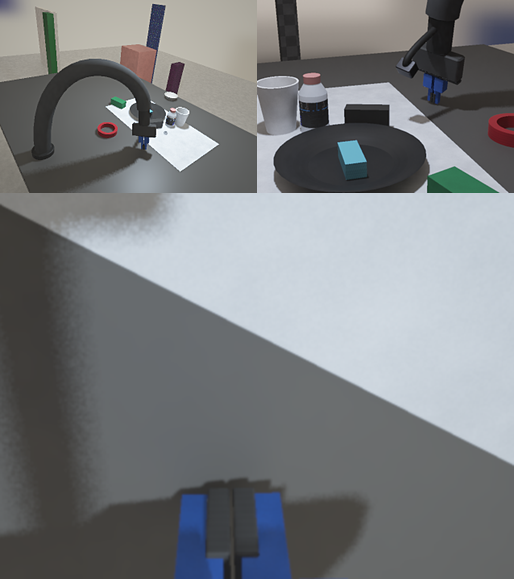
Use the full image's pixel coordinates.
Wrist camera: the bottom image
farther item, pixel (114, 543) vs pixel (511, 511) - Pixel (511, 511).
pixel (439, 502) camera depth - 7.3 inches.
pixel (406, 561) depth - 8.0 inches.
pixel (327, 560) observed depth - 7.6 inches.
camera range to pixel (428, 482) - 6.9 inches.
